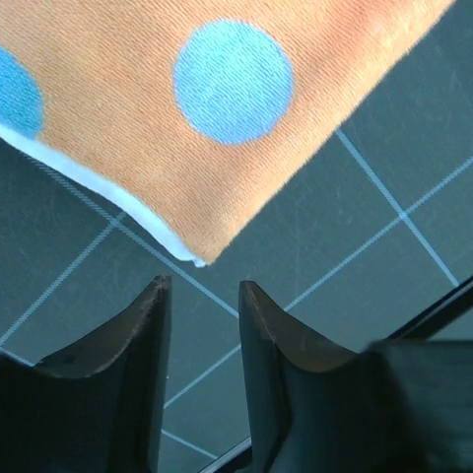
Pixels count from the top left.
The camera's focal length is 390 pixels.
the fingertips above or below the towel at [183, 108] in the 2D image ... below
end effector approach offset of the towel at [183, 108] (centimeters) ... 4.8
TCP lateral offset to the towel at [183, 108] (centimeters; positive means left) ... +0.7
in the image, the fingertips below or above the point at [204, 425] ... above
